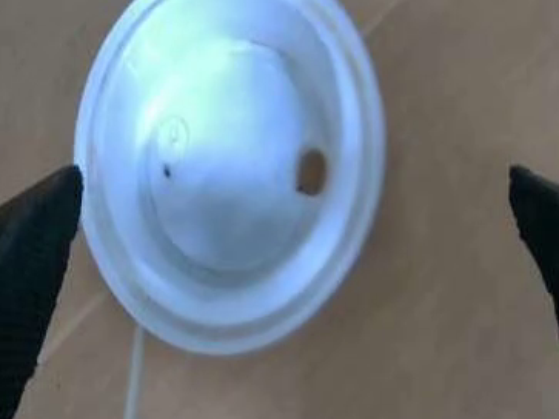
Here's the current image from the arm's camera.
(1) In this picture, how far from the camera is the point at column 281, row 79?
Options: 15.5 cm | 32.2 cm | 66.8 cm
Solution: 15.5 cm
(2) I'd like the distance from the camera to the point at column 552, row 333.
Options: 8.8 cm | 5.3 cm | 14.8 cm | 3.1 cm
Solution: 14.8 cm
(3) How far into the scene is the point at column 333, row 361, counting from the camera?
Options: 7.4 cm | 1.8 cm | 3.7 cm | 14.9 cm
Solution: 14.9 cm
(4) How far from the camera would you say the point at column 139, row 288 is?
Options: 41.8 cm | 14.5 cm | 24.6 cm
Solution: 14.5 cm
